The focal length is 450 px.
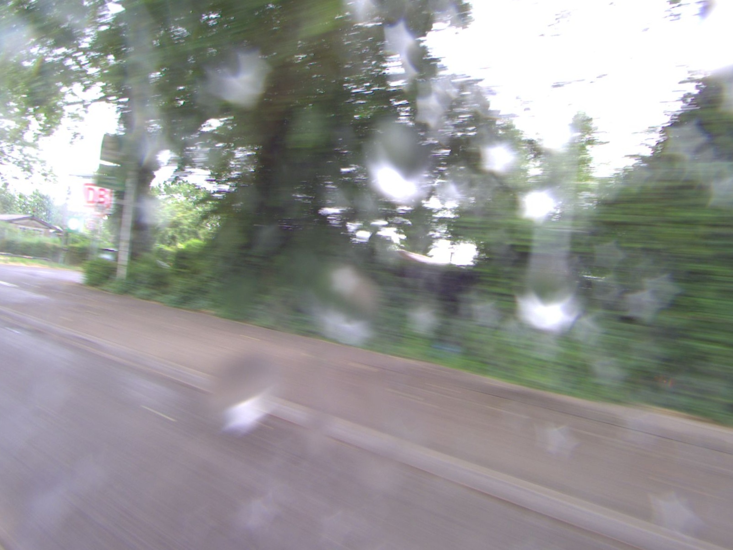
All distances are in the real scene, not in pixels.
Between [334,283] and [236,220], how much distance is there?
3466 mm

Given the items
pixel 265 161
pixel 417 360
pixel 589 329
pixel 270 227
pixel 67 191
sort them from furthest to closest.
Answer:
pixel 67 191 > pixel 270 227 > pixel 265 161 > pixel 417 360 > pixel 589 329

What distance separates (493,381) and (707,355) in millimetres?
3135

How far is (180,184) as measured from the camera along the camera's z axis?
33.6 ft

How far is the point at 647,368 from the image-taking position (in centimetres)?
662

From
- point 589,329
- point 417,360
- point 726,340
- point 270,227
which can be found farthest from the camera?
point 270,227

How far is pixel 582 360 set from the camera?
7253 millimetres

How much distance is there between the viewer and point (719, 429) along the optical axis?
5.89 meters

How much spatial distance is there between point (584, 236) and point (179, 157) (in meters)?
8.50

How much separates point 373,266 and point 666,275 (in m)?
7.09

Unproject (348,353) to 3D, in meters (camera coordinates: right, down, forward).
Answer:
(-0.35, 1.48, 8.89)

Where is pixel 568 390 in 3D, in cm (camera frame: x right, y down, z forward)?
(329, 182, 713)

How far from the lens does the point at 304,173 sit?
11.4m

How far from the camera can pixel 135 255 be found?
1708cm

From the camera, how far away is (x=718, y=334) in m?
6.09

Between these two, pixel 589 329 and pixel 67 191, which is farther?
pixel 67 191

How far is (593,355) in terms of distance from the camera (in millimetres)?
6936

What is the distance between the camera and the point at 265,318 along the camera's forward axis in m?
11.9

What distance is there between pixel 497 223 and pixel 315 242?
4.20m

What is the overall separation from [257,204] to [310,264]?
1970 millimetres

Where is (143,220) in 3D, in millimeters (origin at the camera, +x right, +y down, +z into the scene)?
(-8178, -1923, 17325)

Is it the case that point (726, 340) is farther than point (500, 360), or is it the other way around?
point (500, 360)

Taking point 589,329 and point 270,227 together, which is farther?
point 270,227
